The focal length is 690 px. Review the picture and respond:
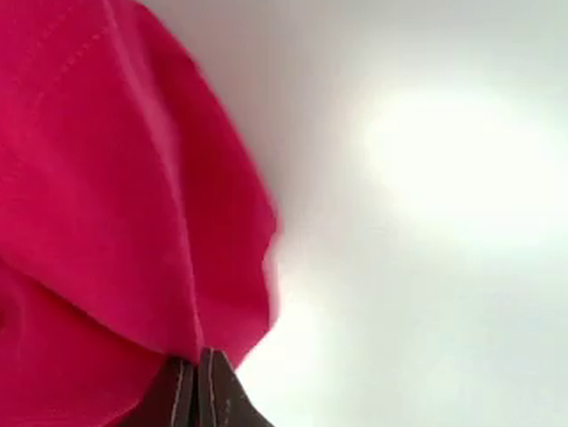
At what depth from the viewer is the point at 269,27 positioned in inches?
10.85

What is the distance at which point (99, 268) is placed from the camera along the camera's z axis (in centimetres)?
18.8

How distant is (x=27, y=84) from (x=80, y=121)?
0.79 inches

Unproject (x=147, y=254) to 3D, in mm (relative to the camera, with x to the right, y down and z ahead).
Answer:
(-37, 11, 183)

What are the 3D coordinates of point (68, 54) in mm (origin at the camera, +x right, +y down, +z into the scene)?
(-62, -45, 196)

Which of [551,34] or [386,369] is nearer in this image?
[551,34]

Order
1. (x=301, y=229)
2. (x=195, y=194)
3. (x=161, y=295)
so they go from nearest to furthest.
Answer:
(x=161, y=295) → (x=195, y=194) → (x=301, y=229)

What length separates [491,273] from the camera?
299mm

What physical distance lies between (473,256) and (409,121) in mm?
63

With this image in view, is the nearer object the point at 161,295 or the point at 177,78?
the point at 161,295

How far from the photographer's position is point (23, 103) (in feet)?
0.64

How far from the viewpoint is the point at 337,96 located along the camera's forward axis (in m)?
0.28

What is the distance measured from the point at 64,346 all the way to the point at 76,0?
10.2 centimetres

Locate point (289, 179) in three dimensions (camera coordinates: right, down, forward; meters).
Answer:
(0.002, -0.013, 0.290)

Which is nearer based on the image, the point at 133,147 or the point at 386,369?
the point at 133,147

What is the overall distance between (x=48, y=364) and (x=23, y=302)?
0.02m

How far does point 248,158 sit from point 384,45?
67 millimetres

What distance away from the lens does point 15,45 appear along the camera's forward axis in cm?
19.9

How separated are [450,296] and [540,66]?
0.317 ft

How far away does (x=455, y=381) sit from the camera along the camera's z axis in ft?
1.02

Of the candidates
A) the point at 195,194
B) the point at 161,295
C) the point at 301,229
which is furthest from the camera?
the point at 301,229

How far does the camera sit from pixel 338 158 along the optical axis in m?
0.29

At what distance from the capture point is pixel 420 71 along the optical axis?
0.916 ft
